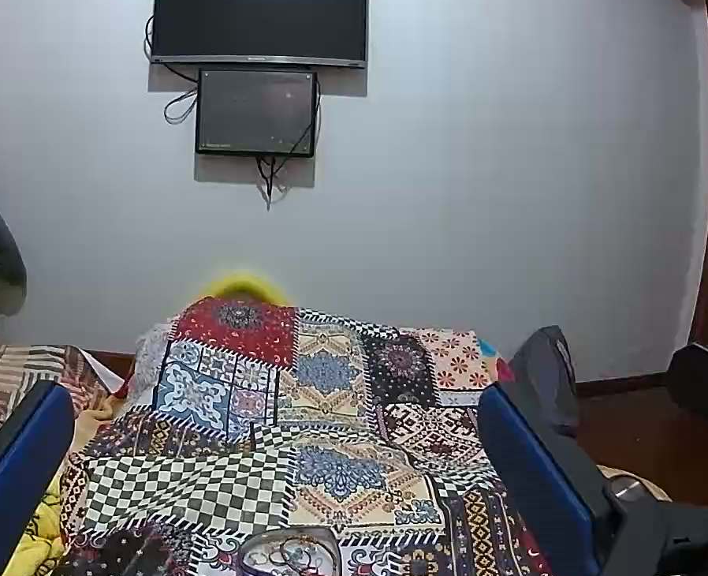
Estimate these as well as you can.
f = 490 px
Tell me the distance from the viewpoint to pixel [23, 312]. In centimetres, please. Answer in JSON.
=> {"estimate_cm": 160.1}
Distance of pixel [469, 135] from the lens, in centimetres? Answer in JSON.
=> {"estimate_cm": 168.0}
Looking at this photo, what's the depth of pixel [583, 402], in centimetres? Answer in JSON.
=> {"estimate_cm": 202.9}
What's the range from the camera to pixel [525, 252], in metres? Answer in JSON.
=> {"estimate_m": 1.831}
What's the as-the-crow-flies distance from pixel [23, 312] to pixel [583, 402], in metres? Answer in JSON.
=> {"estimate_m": 2.443}
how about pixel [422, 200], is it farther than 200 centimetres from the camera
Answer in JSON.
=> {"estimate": false}
